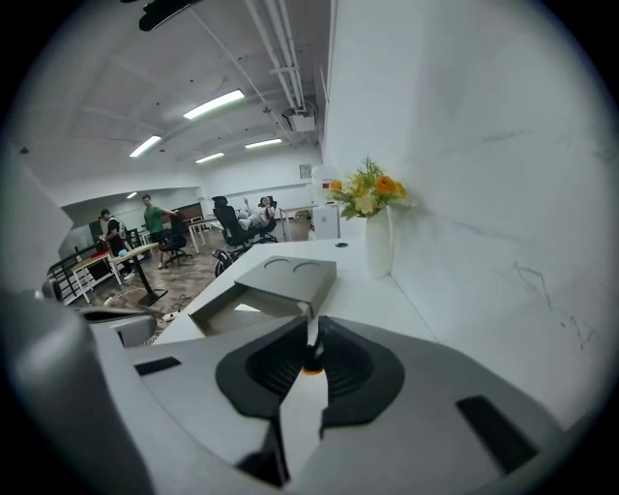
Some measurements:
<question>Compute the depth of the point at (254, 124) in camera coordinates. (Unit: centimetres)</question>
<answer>Looks like 347.2 centimetres.</answer>
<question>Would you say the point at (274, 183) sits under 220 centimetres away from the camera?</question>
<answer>no</answer>
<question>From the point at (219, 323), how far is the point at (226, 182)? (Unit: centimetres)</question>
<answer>Around 605.2 centimetres, point to point.</answer>
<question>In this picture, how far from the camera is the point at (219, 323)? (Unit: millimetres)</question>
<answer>Estimated at 279 millimetres.</answer>
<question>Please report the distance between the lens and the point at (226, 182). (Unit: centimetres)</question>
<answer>Somewhere near 482.1 centimetres.</answer>
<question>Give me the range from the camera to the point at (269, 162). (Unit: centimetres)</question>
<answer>I'd estimate 470.6 centimetres.</answer>
